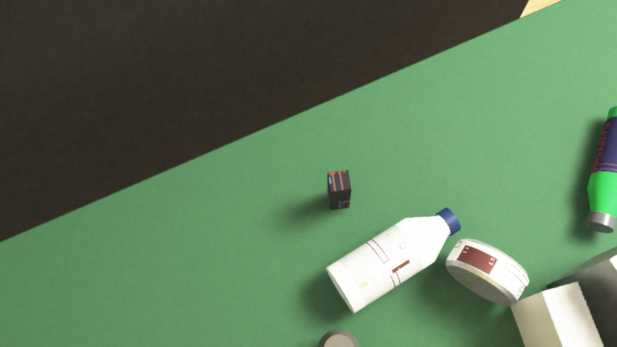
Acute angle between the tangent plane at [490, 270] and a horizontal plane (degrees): 4°
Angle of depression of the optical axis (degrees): 72°
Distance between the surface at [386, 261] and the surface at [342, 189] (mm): 90 millimetres
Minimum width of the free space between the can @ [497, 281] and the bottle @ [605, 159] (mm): 105 millimetres
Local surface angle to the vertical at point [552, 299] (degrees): 90°
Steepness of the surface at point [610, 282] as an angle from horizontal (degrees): 90°
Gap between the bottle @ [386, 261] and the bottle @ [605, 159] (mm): 144 millimetres
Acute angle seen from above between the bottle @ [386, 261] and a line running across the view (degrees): 32°
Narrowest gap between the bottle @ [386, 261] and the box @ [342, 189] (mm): 50 millimetres
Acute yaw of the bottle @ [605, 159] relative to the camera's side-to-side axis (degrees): 68°
